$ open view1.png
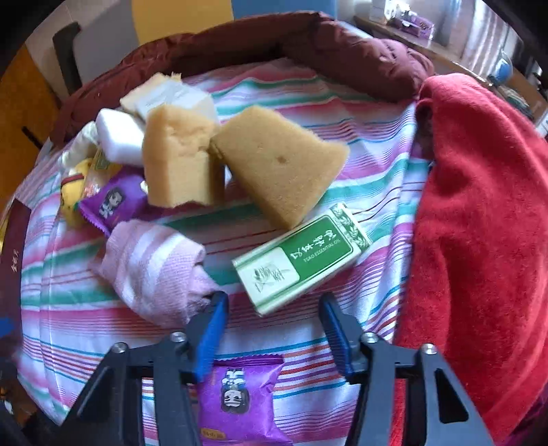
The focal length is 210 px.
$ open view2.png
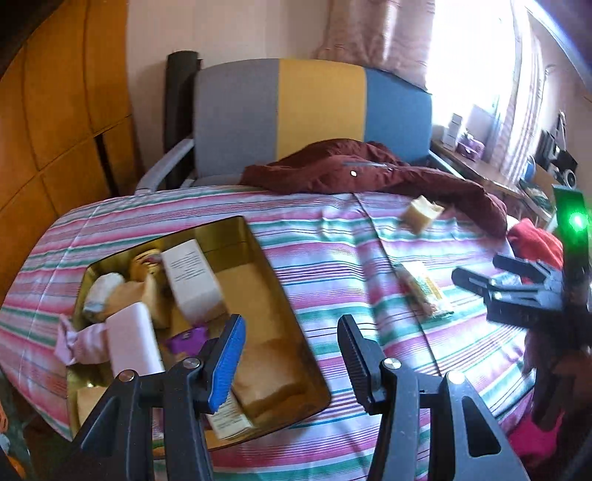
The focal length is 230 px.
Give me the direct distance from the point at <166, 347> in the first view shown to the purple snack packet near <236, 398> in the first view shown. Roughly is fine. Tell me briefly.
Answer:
Roughly 5 centimeters.
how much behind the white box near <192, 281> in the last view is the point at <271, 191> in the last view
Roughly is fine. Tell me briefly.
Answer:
Roughly 23 centimeters.
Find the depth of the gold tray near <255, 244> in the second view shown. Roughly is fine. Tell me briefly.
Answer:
Maybe 29 centimeters.
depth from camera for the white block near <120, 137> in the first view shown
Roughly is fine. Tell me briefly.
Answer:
Approximately 12 centimeters.
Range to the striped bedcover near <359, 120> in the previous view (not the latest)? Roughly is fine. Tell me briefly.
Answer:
19 centimeters from the camera.
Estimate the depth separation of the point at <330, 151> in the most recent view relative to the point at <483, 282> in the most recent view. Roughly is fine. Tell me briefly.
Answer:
Roughly 39 centimeters farther from the camera.
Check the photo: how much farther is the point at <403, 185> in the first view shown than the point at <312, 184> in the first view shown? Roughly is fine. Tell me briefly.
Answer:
The point at <403, 185> in the first view shown is 5 centimeters farther back.
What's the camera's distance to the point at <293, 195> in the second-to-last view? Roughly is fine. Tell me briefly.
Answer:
Somewhere near 11 centimeters.
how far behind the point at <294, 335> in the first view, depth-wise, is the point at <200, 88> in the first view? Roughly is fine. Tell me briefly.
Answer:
Looks like 11 centimeters.
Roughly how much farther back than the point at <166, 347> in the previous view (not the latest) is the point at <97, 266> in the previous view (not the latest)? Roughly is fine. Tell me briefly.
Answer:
My estimate is 7 centimeters.
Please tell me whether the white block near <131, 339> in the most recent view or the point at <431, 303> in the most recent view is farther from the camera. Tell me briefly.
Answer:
Looks like the point at <431, 303> in the most recent view.
